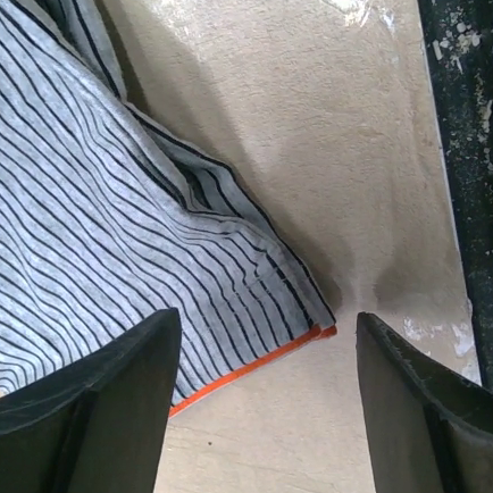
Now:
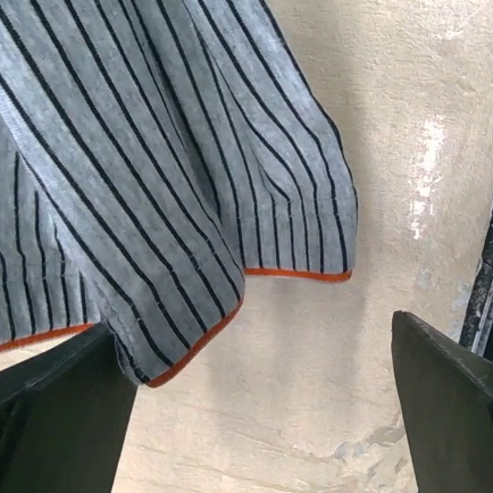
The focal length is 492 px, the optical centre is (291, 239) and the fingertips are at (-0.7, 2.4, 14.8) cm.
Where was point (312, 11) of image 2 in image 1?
[196, 113]
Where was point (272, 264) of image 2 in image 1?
[236, 364]
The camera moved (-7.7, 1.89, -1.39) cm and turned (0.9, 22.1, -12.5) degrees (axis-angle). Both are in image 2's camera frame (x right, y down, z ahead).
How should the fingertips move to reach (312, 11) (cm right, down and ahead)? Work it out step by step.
Same point in image 1: (196, 113)
Lens distortion: small
Without the rotation = (196, 113) rotated by (-0.9, -22.1, 12.5) degrees = (10, 59)
Disparity in x = 10 − 312 = -302 px
Pixels from centre = 10 − 291 = -281 px
Depth = (focal length × move right − pixels from centre × move ahead) / disparity = (492 × (-7.7) − (-281) × (-1.39)) / (-302) = (-3788.4 − 390.59) / (-302) = -4178.99 / (-302) = 13.8 cm
Right of the camera = (x − centre x) × depth / focal length = (312 − 291) × 13.8 / 492 = 0.6 cm
Down from the camera = (y − centre y) × depth / focal length = (11 − 239) × 13.8 / 492 = -6.4 cm
From the fingertips = (right, down, depth) − fingertips = (0.6, -6.4, 13.8) − (-0.7, 2.4, 14.8) = (1.3, -8.8, -1.0) cm
Would closing now pinch that exact spot? no
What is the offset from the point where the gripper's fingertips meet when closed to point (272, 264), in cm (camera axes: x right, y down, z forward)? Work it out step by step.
Same point in image 1: (236, 364)
Lens distortion: small
Without the rotation = (236, 364) rotated by (-0.9, -22.1, 12.5) degrees = (-8, 351)
Disparity in x = -8 − 272 = -280 px
Pixels from centre = -8 − 291 = -299 px
Depth = (focal length × move right − pixels from centre × move ahead) / disparity = (492 × (-7.7) − (-299) × (-1.39)) / (-280) = (-3788.4 − 415.61) / (-280) = -4204.01 / (-280) = 15.0 cm
Right of the camera = (x − centre x) × depth / focal length = (272 − 291) × 15.0 / 492 = -0.6 cm
Down from the camera = (y − centre y) × depth / focal length = (264 − 239) × 15.0 / 492 = 0.8 cm
From the fingertips = (right, down, depth) − fingertips = (-0.6, 0.8, 15.0) − (-0.7, 2.4, 14.8) = (0.1, -1.6, 0.2) cm
Would closing now pinch that exact spot? maybe
